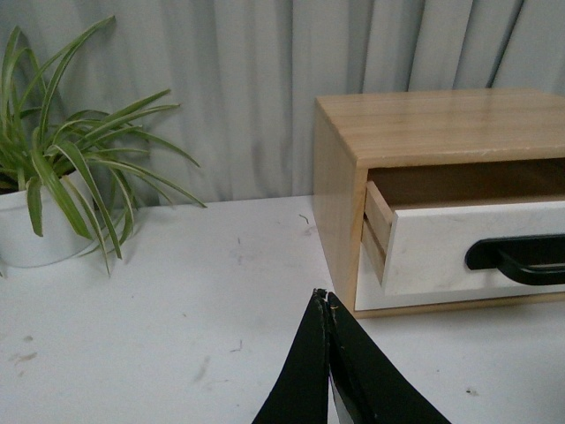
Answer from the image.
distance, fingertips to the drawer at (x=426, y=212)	7.4 inches
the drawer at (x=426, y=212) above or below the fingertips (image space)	above
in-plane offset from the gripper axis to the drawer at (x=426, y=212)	3.9 inches right; 2.3 inches down
